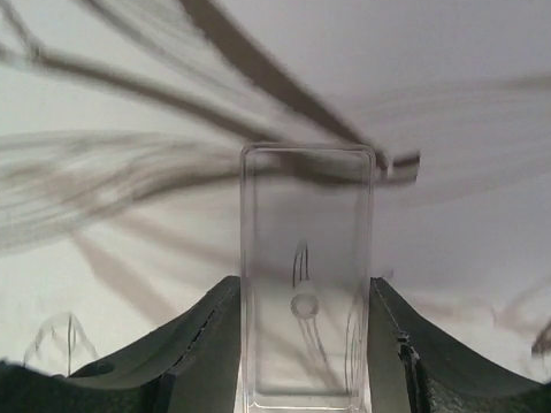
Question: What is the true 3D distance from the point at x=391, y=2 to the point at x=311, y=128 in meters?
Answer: 0.044 m

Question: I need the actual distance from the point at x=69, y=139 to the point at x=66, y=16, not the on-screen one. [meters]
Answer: 0.036 m

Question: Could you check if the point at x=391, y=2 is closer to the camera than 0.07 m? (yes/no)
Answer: no

